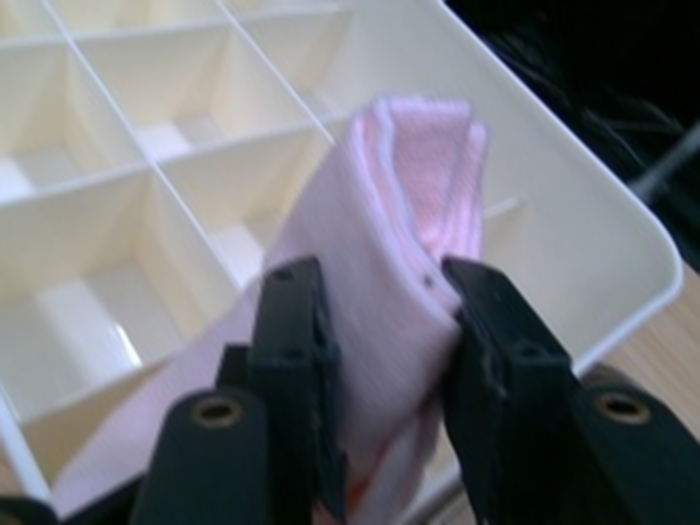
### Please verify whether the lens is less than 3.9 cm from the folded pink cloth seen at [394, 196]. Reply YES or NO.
NO.

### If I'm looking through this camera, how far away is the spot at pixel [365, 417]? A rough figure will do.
It's 9 cm away.

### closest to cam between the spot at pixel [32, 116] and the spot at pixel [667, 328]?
The spot at pixel [32, 116] is in front.

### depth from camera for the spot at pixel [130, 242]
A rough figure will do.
Close to 20 cm.

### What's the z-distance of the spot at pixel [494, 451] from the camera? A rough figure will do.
Approximately 7 cm.

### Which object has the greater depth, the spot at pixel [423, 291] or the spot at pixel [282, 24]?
The spot at pixel [282, 24] is further.

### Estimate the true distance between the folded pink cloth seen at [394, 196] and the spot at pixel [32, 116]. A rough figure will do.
They're about 17 cm apart.

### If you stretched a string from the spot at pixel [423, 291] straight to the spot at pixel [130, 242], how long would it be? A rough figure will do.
About 14 cm apart.

